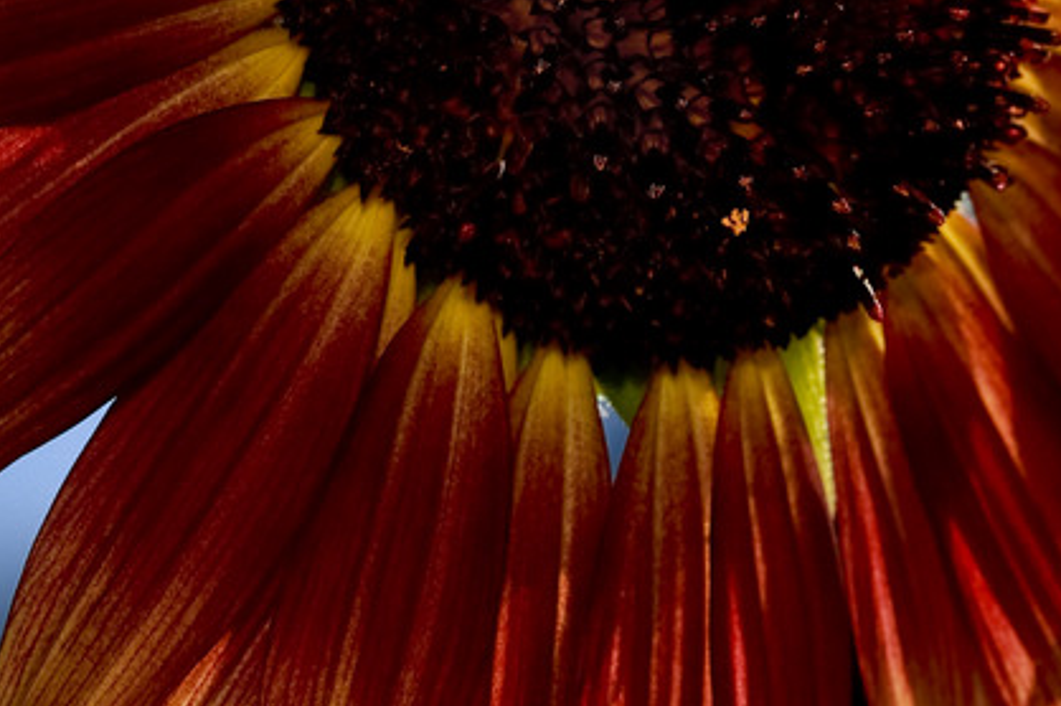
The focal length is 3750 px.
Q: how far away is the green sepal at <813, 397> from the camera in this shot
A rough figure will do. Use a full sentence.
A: The camera is separated from the green sepal at <813, 397> by 23 cm.
